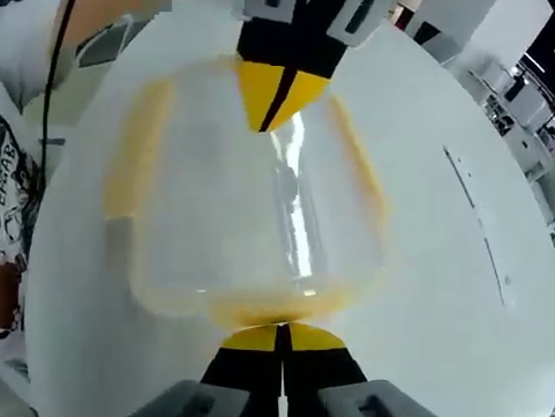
Operator: Estimate the depth separation of the spot at pixel (224, 156) relative to the spot at pixel (262, 247). (Unit: millimetres) Digits only.
Robot: 36
Operator: Compared with the spot at pixel (387, 322), is the spot at pixel (338, 83) farther from the camera?
Robot: Yes
Operator: Which object lies further away from the lens, the spot at pixel (102, 251) or the spot at pixel (199, 21)?
Robot: spot at pixel (199, 21)
Operator: What's the depth of the spot at pixel (452, 215) in this frame (millimetres)? Digits only.
Robot: 273
Operator: What is the direct line distance between the spot at pixel (338, 83) and the spot at pixel (452, 215) (millimetres)? Digits only.
Robot: 271
Operator: Q: distance between the spot at pixel (262, 247) and the spot at pixel (199, 21) (millimetres)? Digits only.
Robot: 528
Operator: Estimate how far the spot at pixel (387, 322) lies from the spot at pixel (224, 156) in the physical scene. (Unit: millimetres) Digits only.
Robot: 213
